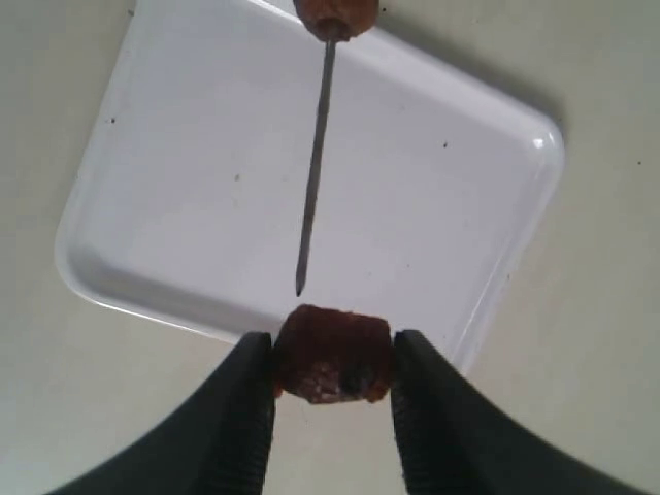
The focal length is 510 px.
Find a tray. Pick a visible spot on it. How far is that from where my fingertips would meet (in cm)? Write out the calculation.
Where the fingertips would meet: pixel (334, 370), depth: about 12.0 cm
Tray: pixel (179, 231), depth: about 28.7 cm
Ahead = object depth - fingertip depth = 28.7 - 12.0 = 16.7 cm
Right of the fingertips: about -8.5 cm
Down from the fingertips: about -3.1 cm
Straight-line distance = sqrt(ahead^2 + right^2 + down^2) = sqrt(16.7^2 + (-8.5)^2 + (-3.1)^2) = 19.0 cm
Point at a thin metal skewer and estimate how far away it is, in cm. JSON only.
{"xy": [301, 278], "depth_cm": 30.9}
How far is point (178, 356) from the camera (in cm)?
30.2
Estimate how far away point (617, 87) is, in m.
0.331
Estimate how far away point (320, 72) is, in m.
0.286
